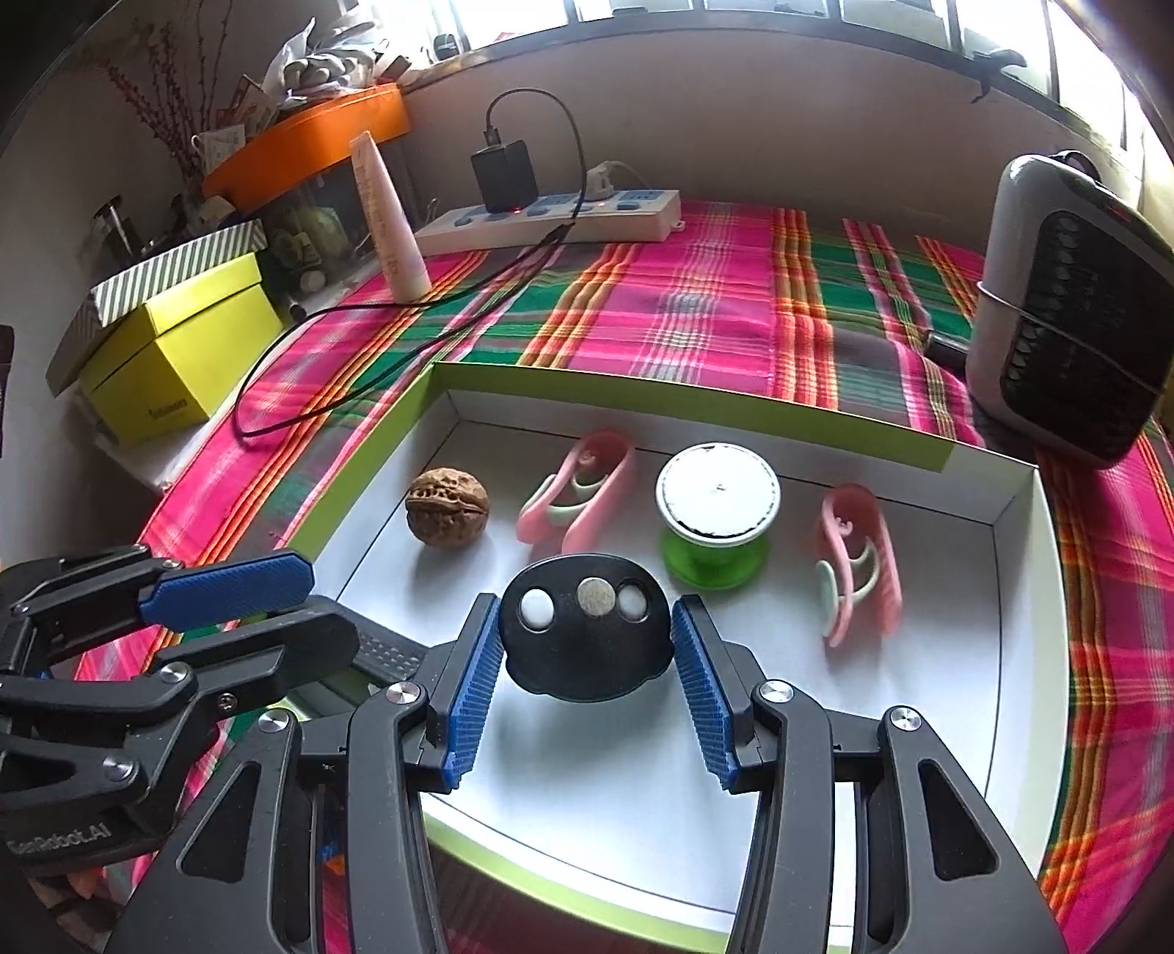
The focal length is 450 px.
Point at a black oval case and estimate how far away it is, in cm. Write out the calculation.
Pixel: (585, 657)
Opposite edges: (578, 554), (592, 702)
Size in pixels = sqrt((592 - 578)**2 + (702 - 554)**2) = 149 px
Real size ~ 4.0 cm
Depth = focal length * real size / size in pixels = 450 * 4.0 / 149 = 12.1 cm
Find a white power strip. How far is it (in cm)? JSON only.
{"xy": [633, 213], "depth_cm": 29.7}
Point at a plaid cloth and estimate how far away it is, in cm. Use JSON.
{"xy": [756, 303], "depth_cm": 23.2}
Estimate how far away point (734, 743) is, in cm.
6.8
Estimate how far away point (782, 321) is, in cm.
21.4
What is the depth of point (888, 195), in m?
0.31
